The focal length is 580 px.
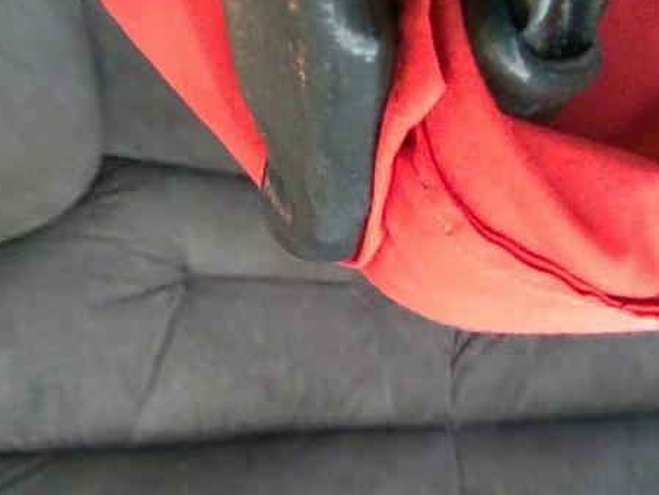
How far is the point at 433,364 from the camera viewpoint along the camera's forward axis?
79.1cm

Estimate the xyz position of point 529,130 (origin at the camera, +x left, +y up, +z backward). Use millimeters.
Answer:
(-22, 13, -64)

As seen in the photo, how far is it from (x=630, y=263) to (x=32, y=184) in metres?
0.616

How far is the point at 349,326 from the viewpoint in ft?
2.438

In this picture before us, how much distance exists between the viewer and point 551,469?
0.781m

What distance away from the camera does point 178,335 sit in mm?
674

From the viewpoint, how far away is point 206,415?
0.676 meters

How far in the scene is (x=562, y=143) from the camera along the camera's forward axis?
0.064m

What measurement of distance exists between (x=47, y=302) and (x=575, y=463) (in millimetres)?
715

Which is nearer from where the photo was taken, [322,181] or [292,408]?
[322,181]

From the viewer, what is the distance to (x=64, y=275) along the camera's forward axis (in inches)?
25.17

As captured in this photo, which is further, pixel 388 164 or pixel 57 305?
pixel 57 305

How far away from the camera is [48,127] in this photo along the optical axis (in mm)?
533

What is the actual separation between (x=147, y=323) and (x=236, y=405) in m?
0.140

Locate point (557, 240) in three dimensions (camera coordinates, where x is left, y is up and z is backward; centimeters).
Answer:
(-2.5, 0.1, -6.1)

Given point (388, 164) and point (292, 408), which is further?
point (292, 408)

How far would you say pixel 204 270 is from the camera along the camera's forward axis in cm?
69.9

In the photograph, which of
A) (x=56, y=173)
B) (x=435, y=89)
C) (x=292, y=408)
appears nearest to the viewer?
(x=435, y=89)

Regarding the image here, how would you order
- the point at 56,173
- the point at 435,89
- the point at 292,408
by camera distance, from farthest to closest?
the point at 292,408
the point at 56,173
the point at 435,89

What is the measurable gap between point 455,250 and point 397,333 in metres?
0.713

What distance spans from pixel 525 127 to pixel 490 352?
799mm

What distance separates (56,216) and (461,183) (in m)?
0.665

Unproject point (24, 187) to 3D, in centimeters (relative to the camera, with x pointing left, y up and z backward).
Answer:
(29.0, 5.6, -57.8)
